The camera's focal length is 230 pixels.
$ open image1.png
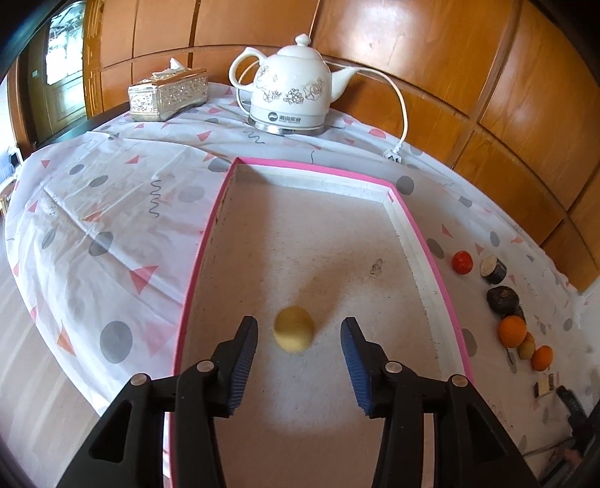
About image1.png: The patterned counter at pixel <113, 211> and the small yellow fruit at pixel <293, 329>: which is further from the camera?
The patterned counter.
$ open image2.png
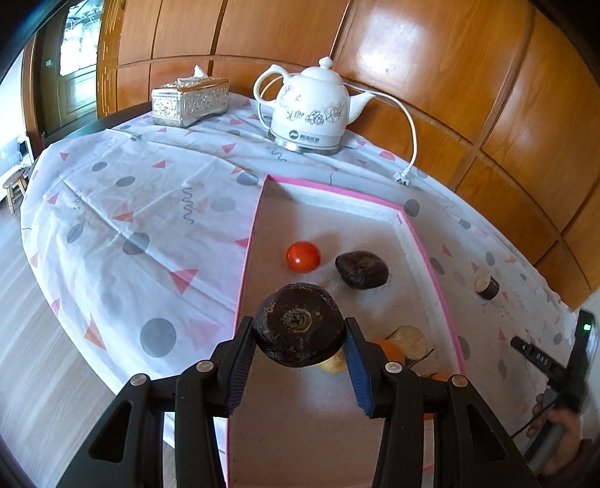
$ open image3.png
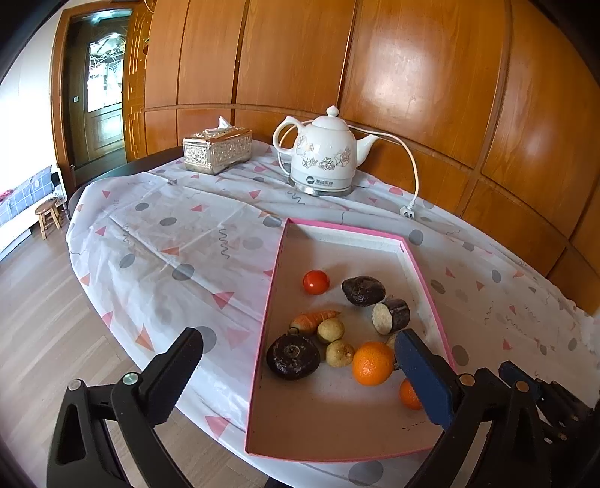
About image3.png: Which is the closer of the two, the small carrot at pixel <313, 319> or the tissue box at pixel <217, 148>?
The small carrot.
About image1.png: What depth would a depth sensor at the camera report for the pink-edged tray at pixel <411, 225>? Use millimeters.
About 211 mm.
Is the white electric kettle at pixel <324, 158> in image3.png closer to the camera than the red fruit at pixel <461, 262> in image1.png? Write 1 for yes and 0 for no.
0
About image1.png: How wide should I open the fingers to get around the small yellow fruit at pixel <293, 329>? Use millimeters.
About 27 mm.
